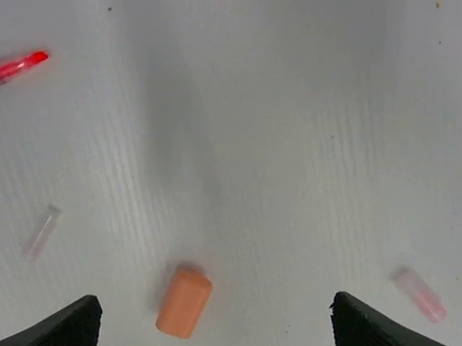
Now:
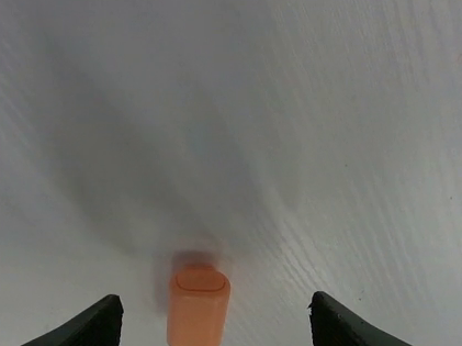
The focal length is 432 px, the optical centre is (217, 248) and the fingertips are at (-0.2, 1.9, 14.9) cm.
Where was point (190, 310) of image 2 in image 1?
[183, 293]
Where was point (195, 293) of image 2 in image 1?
[188, 280]
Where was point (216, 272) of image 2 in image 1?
[204, 277]
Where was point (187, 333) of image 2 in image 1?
[174, 314]
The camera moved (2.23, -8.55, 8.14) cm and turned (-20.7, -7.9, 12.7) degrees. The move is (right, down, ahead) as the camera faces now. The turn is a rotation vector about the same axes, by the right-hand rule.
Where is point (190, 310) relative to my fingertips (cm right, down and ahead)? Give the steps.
In image 1: (183, 293)
Lens distortion: small
Corrected for the turn = (183, 293) rotated by (20.7, 7.9, -12.7) degrees = (236, 135)
Shift in y = 135 - 310 = -175 px
Pixels from centre = 135 - 248 = -113 px
Depth = (focal length * move down - pixels from centre * move ahead) / shift = (432 * (-8.55) - (-113) * 8.14) / (-175) = (-3693.6 - (-919.82)) / (-175) = -2773.78 / (-175) = 15.9 cm
Right of the camera = (x - centre x) * depth / focal length = (190 - 217) * 15.9 / 432 = -1.0 cm
Down from the camera = (y - centre y) * depth / focal length = (310 - 248) * 15.9 / 432 = 2.3 cm
Offset = (right, down, depth) - fingertips = (-1.0, 2.3, 15.9) - (-0.2, 1.9, 14.9) = (-0.8, 0.4, 1.0) cm
Between the fingers? yes
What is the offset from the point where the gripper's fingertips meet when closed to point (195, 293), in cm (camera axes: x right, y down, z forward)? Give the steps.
In image 1: (188, 280)
Lens distortion: small
Corrected for the turn = (188, 280) rotated by (20.7, 7.9, -12.7) degrees = (238, 120)
Shift in y = 120 - 293 = -173 px
Pixels from centre = 120 - 248 = -128 px
Depth = (focal length * move down - pixels from centre * move ahead) / shift = (432 * (-8.55) - (-128) * 8.14) / (-173) = (-3693.6 - (-1041.92)) / (-173) = -2651.68 / (-173) = 15.3 cm
Right of the camera = (x - centre x) * depth / focal length = (195 - 217) * 15.3 / 432 = -0.8 cm
Down from the camera = (y - centre y) * depth / focal length = (293 - 248) * 15.3 / 432 = 1.6 cm
Offset = (right, down, depth) - fingertips = (-0.8, 1.6, 15.3) - (-0.2, 1.9, 14.9) = (-0.6, -0.3, 0.4) cm
Between the fingers? yes
